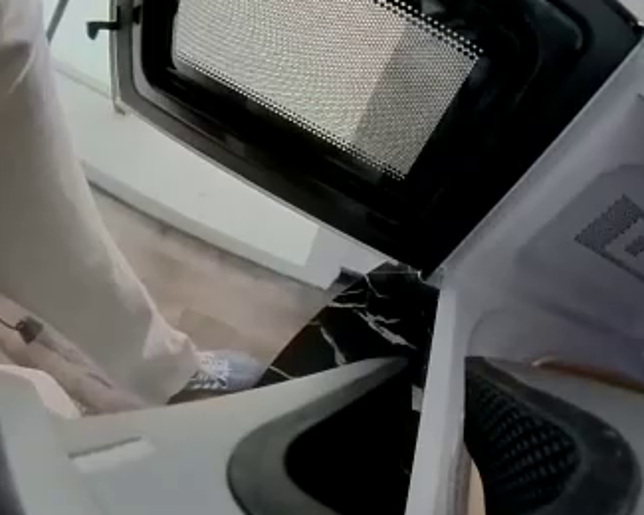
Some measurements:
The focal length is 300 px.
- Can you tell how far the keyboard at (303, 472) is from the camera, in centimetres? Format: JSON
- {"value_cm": null}
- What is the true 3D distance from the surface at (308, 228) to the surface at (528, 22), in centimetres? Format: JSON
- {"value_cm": 80.0}
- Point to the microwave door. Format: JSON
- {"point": [320, 48]}
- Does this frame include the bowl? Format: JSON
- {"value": false}
